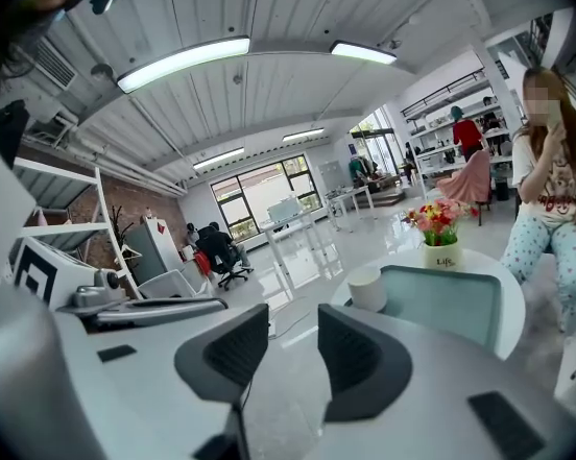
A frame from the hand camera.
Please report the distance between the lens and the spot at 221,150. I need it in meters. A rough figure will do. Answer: 3.48 m
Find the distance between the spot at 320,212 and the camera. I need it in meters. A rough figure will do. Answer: 4.78 m
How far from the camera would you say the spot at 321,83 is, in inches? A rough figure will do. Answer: 87 in
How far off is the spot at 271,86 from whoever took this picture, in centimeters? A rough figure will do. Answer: 197 cm
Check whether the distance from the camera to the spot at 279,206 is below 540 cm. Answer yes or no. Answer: yes
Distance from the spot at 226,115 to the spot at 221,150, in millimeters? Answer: 1305 mm
